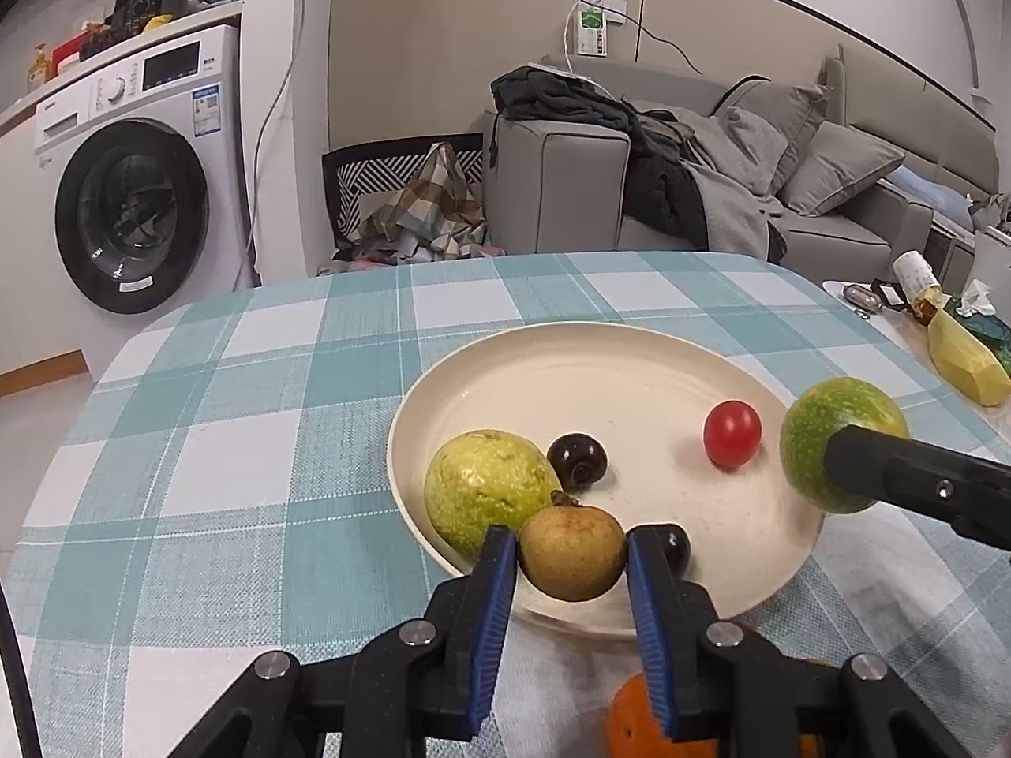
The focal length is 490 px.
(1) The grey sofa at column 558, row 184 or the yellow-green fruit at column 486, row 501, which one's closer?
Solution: the yellow-green fruit
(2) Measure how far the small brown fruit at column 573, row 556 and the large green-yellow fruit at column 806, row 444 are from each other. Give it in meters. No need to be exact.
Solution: ~0.09 meters
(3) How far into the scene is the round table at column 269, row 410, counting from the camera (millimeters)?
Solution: ~242 millimeters
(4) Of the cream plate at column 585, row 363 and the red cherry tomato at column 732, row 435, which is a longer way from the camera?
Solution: the cream plate
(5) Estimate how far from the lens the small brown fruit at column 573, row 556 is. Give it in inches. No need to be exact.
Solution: ~4 inches
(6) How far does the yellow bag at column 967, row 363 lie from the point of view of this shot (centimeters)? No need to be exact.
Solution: ~48 centimeters
